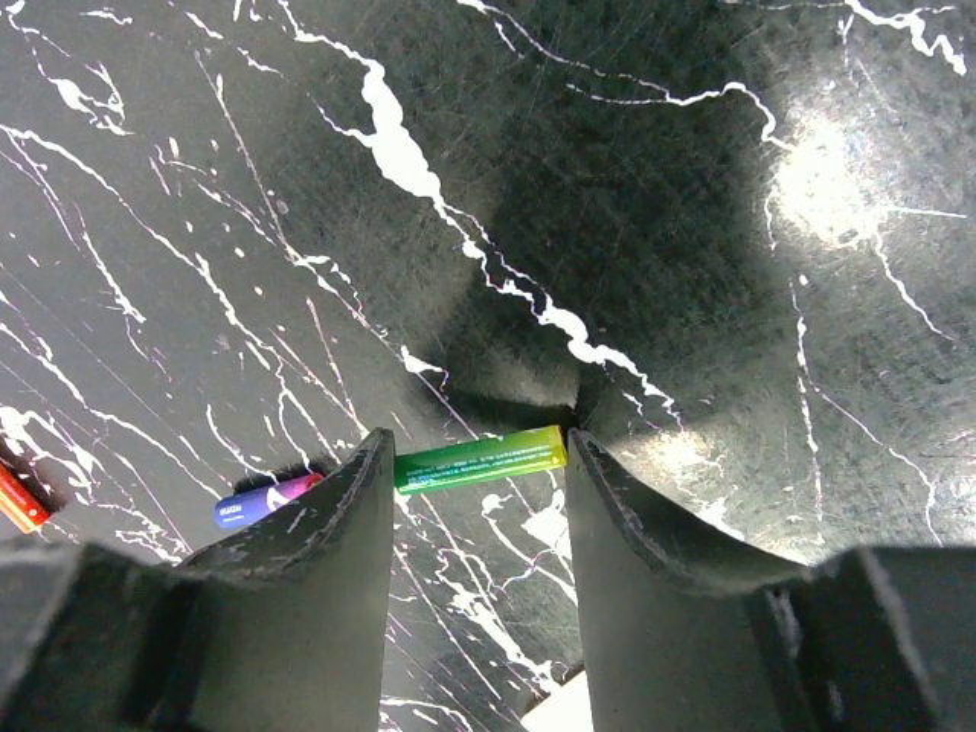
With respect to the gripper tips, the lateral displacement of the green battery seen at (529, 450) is 0.4 inches right.
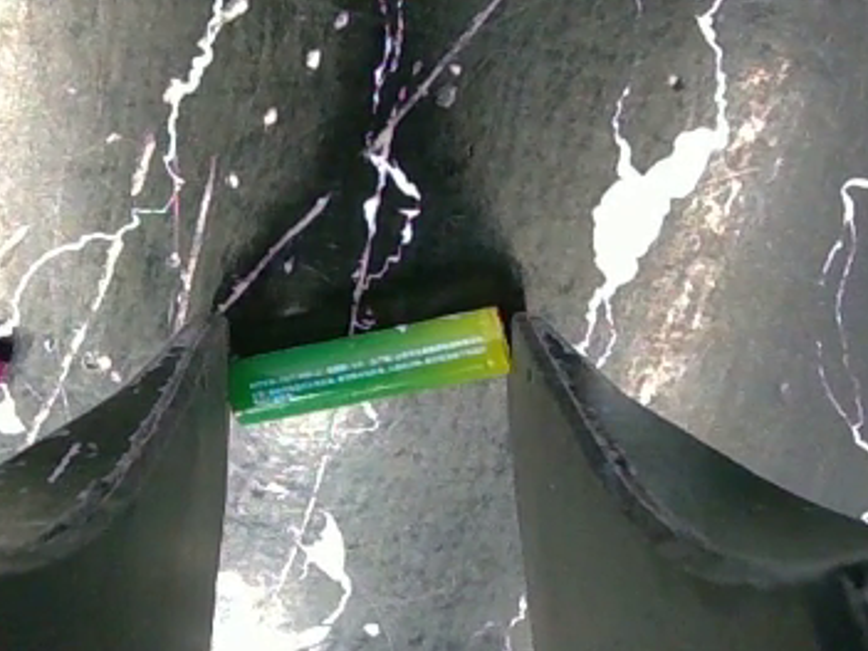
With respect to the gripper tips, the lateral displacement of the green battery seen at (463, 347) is 0.5 inches right.
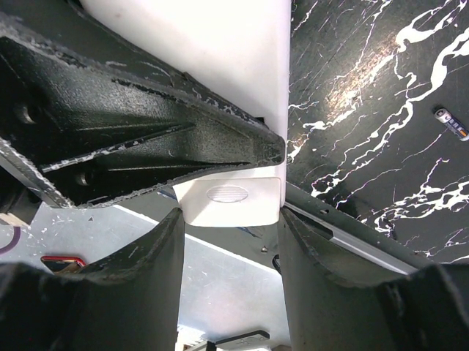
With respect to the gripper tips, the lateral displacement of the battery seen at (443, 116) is 7.4 inches right.
